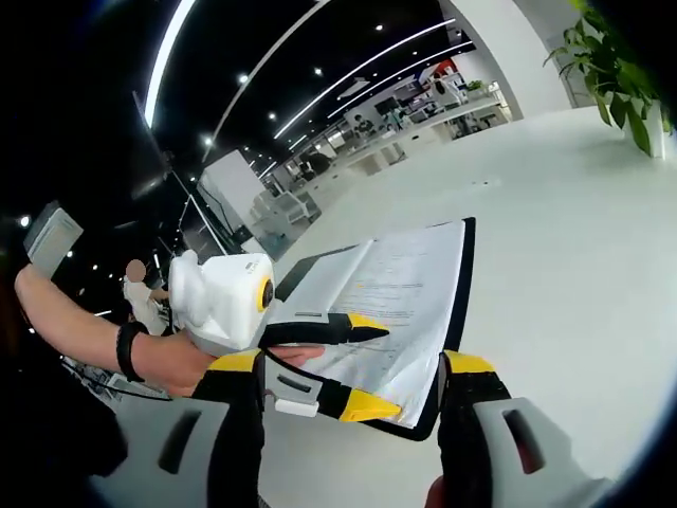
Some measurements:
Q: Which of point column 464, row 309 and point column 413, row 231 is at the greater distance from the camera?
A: point column 413, row 231
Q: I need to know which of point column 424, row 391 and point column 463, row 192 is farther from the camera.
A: point column 463, row 192
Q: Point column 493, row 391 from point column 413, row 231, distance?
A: 352 mm
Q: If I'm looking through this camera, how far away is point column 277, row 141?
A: 4690 mm
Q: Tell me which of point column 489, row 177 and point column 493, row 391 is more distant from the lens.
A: point column 489, row 177
